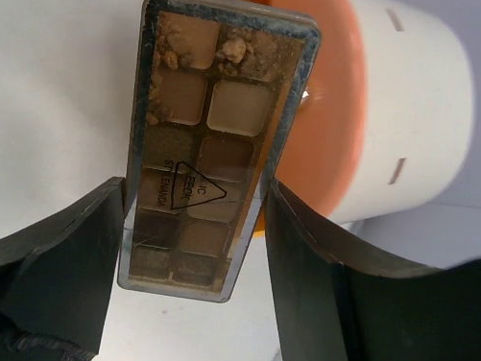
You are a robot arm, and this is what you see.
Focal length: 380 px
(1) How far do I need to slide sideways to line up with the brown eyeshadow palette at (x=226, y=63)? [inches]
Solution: 0.4 inches to the right
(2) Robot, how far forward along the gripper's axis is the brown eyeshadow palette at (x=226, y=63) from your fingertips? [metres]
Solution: 0.006 metres
